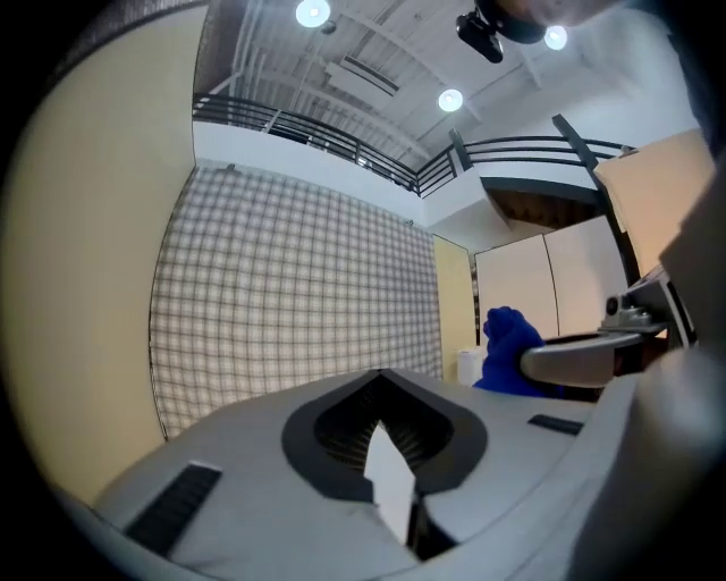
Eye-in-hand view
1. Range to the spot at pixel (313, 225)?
Maybe 914mm.
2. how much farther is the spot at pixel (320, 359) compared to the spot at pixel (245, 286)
Just about 126mm.
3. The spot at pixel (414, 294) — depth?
Depth: 1254mm.
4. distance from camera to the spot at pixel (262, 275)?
It's 738mm away.
